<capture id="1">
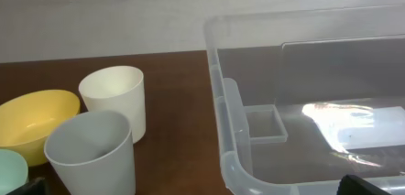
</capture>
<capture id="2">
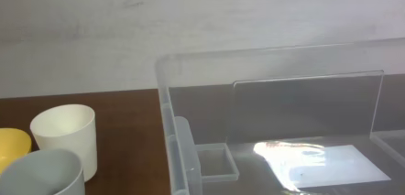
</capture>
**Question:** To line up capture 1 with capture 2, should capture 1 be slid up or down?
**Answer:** down

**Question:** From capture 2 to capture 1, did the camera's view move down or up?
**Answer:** down

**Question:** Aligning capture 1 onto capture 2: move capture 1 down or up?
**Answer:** down

